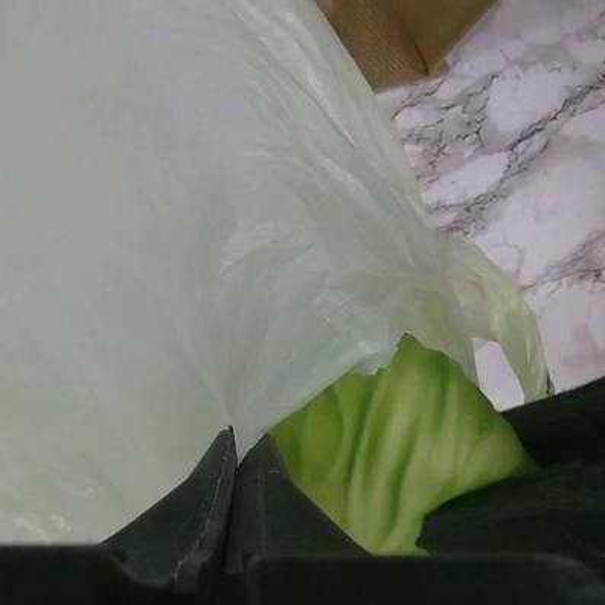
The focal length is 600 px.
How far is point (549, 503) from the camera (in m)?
0.13
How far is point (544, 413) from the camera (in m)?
0.16
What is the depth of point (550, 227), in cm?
45.4
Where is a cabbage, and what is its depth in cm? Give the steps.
Location: (395, 441)
Edges: (347, 375), (438, 504)
Apparent span = √((438 − 347)² + (504 − 375)²) = 158 px
Real span ≈ 4.0 cm
Distance from the camera = focal length × real span ÷ apparent span = 600 × 4.0 ÷ 158 = 15.2 cm
